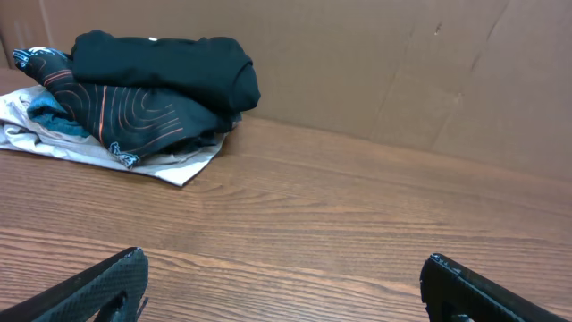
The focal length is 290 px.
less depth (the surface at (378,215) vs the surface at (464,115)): the surface at (378,215)
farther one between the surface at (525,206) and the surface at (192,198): the surface at (525,206)
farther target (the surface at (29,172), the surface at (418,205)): the surface at (418,205)
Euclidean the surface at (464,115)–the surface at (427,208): 28.0 centimeters
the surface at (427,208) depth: 45.3 centimeters
